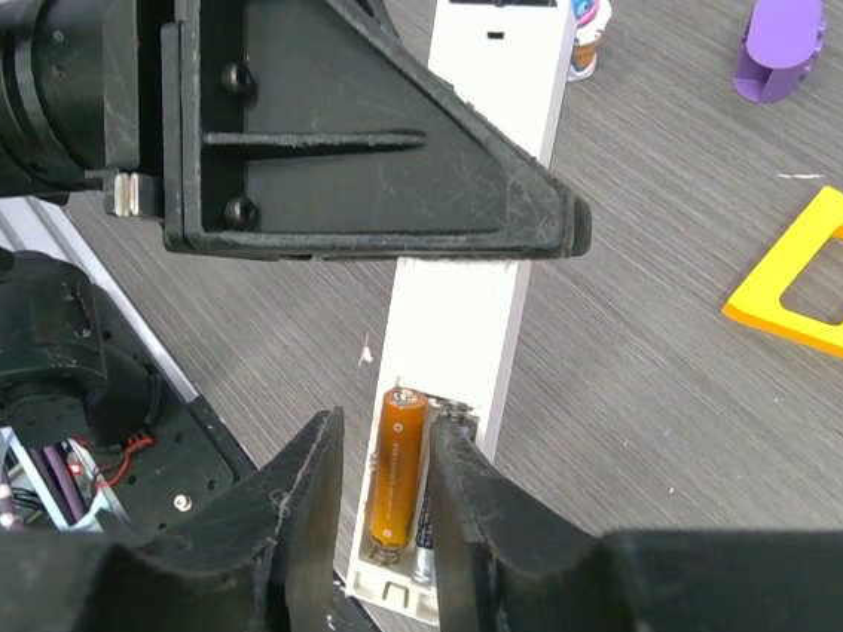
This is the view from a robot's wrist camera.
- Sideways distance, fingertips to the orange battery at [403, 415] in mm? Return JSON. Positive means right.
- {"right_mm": 5}
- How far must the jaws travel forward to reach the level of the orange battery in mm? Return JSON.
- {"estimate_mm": 6}
